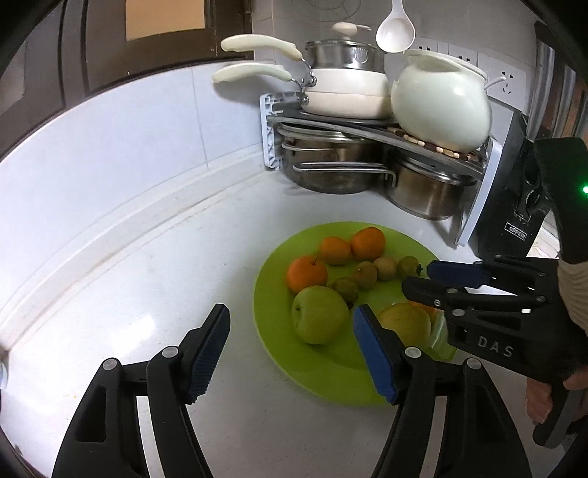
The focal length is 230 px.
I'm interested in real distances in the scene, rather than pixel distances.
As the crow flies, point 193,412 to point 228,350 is 7.0 centimeters.
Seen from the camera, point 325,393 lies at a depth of 14.2 centimeters.
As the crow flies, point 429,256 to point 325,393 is 20.0 centimeters.
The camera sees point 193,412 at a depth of 14.3 centimeters.
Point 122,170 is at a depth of 26.0 centimeters.
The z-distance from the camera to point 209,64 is 26.8 centimeters.
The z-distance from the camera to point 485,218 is 26.3 centimeters.
